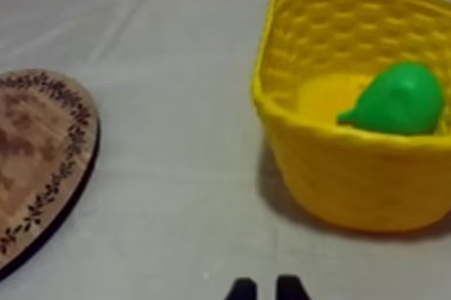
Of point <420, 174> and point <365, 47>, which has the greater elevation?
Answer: Point <420, 174>.
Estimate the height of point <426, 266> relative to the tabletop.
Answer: Approx. 0.0 centimeters.
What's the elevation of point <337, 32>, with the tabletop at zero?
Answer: Approx. 5.1 centimeters.
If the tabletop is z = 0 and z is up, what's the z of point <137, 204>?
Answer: Approx. 0.0 centimeters.
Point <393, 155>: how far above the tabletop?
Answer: Approx. 9.2 centimeters.
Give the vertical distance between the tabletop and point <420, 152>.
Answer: Approx. 9.5 centimeters.
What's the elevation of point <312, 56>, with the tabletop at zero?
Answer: Approx. 3.1 centimeters.
